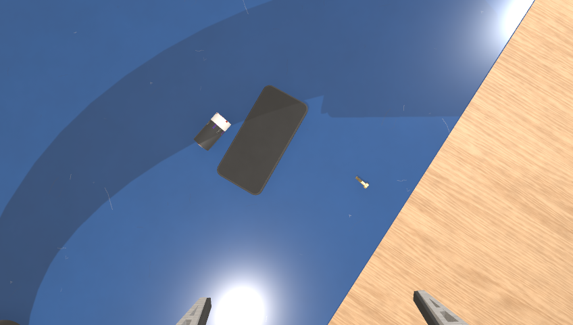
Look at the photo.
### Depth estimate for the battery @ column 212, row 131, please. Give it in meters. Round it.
0.42 meters, roughly.

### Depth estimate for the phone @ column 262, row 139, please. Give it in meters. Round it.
0.43 meters, roughly.

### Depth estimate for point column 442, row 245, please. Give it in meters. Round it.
1.17 meters, roughly.

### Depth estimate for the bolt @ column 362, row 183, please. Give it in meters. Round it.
0.42 meters, roughly.

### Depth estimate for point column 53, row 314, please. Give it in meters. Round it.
0.43 meters, roughly.

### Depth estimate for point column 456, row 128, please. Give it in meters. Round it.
1.21 meters, roughly.

